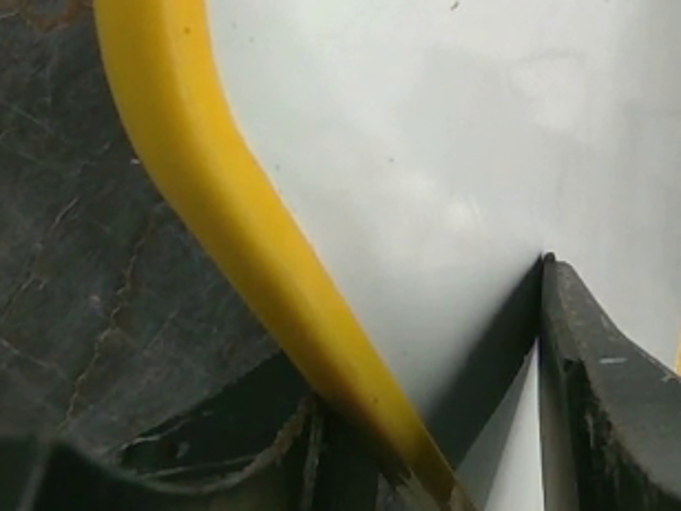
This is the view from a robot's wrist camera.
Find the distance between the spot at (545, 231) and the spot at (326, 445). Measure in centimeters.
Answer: around 7.4cm
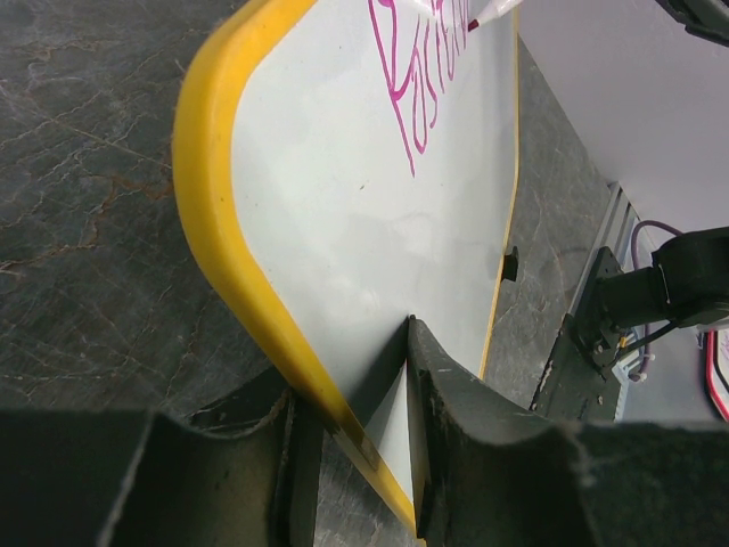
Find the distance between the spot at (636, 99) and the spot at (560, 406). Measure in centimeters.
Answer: around 50.4cm
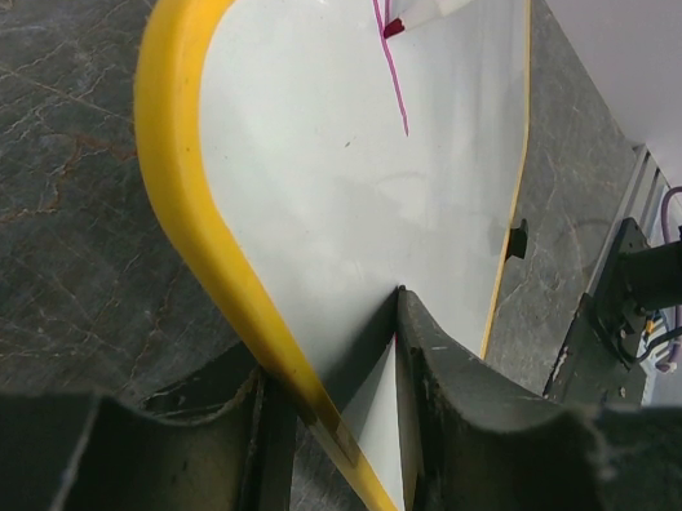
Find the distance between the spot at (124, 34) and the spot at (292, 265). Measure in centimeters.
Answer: around 22.5cm
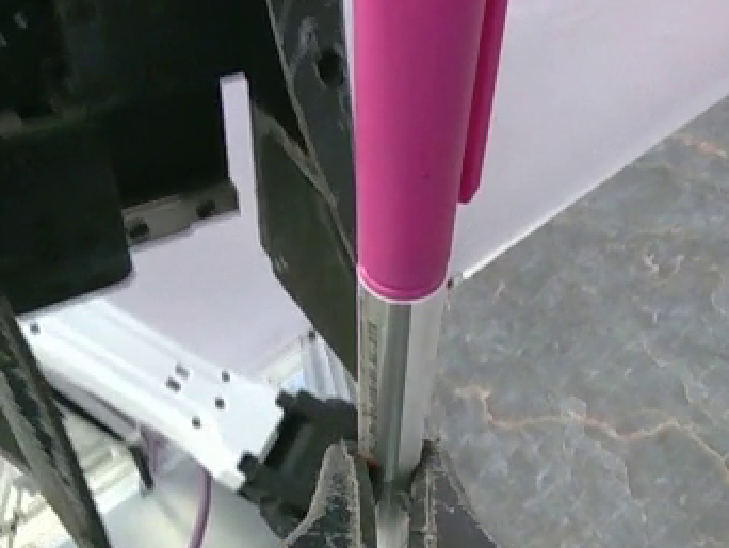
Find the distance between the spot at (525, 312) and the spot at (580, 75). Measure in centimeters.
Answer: around 23.7cm
